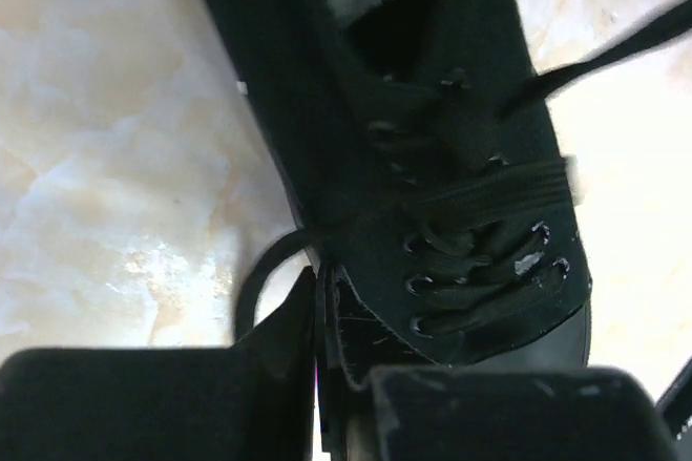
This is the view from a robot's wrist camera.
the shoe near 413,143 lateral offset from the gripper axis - 2.5 centimeters right
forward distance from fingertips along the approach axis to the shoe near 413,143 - 1.6 centimeters
